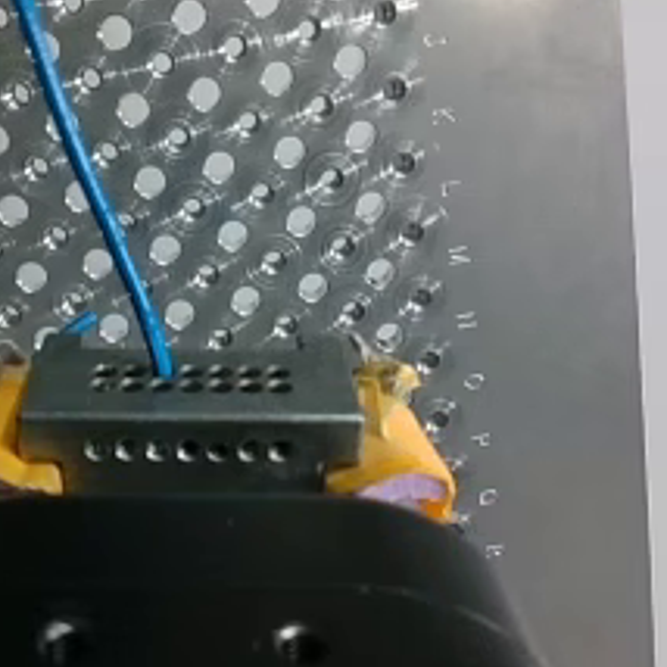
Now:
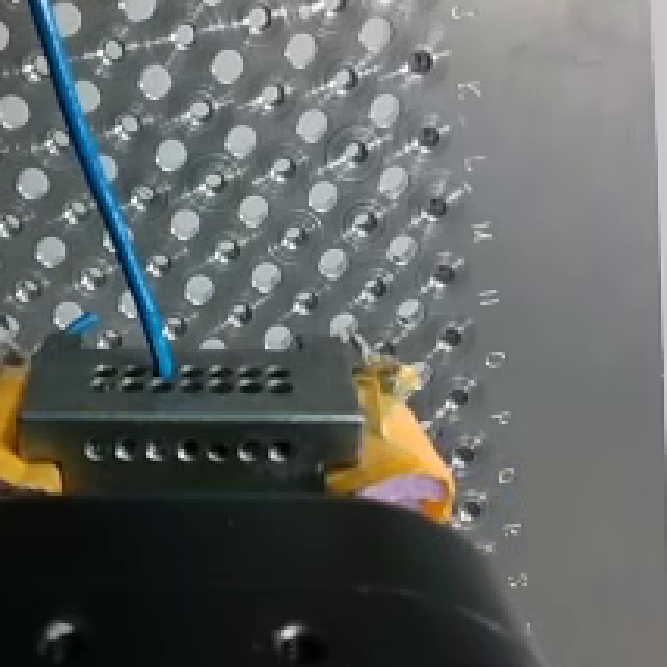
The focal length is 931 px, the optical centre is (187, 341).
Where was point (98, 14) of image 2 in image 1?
[76, 43]
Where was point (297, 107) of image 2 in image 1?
[273, 134]
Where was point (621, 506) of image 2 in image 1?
[602, 526]
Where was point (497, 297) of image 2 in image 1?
[474, 320]
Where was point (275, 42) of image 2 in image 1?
[251, 70]
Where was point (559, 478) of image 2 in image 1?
[540, 498]
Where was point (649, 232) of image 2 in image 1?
[624, 254]
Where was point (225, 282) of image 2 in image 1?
[206, 307]
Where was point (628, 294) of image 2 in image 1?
[604, 316]
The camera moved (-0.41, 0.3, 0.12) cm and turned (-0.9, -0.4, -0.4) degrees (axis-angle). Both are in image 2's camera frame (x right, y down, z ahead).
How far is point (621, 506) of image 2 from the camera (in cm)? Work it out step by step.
Match in image 1: (602, 526)
Lens distortion: small
Corrected for the turn = (602, 526) rotated by (0.9, 0.4, 0.4) degrees = (607, 514)
Disparity in x = 607 - 621 = -14 px
Pixels from centre = 607 - 187 = 420 px
Depth = (focal length · move right - pixels from centre · move ahead) / disparity = (931 · (-0.41) - 420 · 0.12) / (-14) = (-381.71 - 50.4) / (-14) = -432.11 / (-14) = 30.9 cm
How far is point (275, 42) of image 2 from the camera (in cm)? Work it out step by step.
Match in image 1: (251, 70)
Lens distortion: small
Corrected for the turn = (251, 70) rotated by (0.9, 0.4, 0.4) degrees = (260, 54)
Disparity in x = 260 - 275 = -15 px
Pixels from centre = 260 - 187 = 73 px
Depth = (focal length · move right - pixels from centre · move ahead) / disparity = (931 · (-0.41) - 73 · 0.12) / (-15) = (-381.71 - 8.76) / (-15) = -390.47 / (-15) = 26.0 cm
